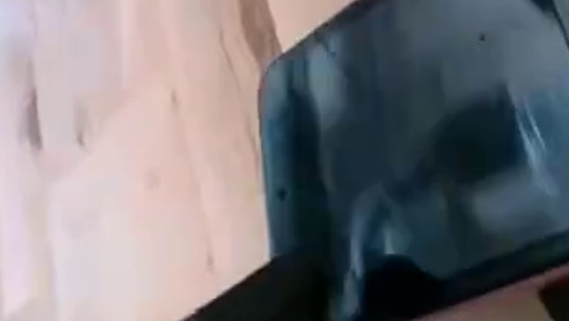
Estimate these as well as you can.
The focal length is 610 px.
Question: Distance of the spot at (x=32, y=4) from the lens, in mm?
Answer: Approximately 284 millimetres

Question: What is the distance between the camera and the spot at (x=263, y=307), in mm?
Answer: Approximately 79 millimetres

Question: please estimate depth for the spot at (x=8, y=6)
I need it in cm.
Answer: Approximately 30.1 centimetres

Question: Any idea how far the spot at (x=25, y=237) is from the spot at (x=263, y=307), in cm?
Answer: Approximately 20.1 centimetres

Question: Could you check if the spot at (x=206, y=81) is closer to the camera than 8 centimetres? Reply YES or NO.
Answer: NO

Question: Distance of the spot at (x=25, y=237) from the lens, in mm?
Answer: Approximately 256 millimetres

